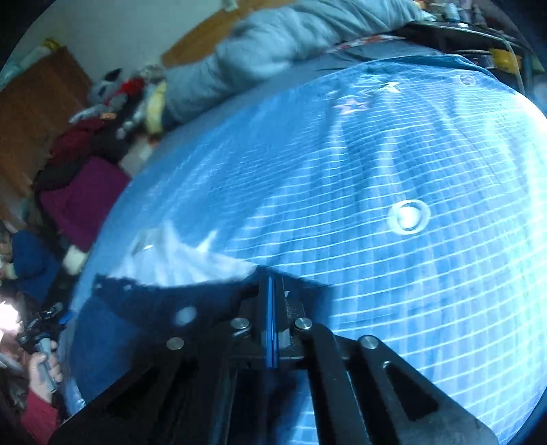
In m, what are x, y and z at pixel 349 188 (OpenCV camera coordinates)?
(0.072, -0.040, 0.188)

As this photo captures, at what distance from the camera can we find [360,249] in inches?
5.87

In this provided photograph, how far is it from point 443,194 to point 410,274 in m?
0.079

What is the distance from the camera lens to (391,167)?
0.175 meters

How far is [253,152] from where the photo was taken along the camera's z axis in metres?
0.321

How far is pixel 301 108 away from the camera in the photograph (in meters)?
0.346

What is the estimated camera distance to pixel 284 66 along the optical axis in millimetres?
641

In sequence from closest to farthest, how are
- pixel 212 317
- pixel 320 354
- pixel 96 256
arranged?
1. pixel 320 354
2. pixel 212 317
3. pixel 96 256

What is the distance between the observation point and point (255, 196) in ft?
0.812

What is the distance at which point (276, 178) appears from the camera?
0.249 metres

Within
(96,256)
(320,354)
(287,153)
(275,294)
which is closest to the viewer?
(320,354)

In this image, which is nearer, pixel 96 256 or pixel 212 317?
pixel 212 317

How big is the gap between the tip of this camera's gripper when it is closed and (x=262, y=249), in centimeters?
7.1

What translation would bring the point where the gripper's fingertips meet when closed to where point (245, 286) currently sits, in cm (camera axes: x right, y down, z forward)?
(-2.6, 1.3, 5.3)

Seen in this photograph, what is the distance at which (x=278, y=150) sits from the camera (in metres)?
0.287

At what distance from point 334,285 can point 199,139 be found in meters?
0.566

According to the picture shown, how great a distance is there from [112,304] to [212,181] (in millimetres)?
281

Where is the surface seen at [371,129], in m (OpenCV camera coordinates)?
(0.123, -0.126, 0.220)

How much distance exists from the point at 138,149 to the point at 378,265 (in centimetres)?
136.1

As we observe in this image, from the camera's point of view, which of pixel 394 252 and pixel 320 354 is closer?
pixel 320 354

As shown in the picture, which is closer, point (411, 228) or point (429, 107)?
point (411, 228)

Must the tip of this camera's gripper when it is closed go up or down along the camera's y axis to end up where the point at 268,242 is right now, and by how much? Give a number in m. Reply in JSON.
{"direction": "up", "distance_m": 0.026}

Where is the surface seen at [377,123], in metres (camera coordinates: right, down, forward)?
(0.134, -0.139, 0.222)

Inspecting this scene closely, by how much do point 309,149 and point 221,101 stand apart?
0.718 m

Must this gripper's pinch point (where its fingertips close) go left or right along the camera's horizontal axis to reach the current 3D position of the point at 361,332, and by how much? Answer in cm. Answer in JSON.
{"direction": "right", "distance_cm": 5.5}

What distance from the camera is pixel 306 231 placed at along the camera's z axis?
0.600 ft

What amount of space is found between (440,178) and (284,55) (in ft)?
2.573
